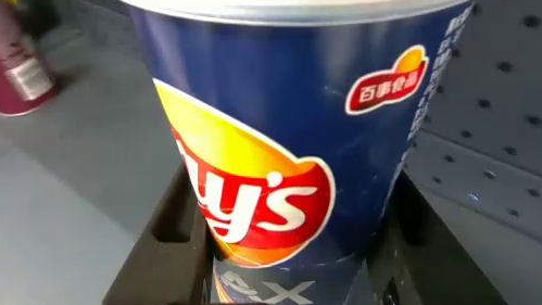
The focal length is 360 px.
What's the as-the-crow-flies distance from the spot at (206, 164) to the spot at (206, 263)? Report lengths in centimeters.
3.3 centimeters.

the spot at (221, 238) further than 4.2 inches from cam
No.

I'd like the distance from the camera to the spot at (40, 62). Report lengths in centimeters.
32.9 centimeters.

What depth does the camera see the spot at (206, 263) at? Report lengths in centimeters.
8.5 centimeters.

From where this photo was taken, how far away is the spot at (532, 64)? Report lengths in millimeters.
189 millimeters.

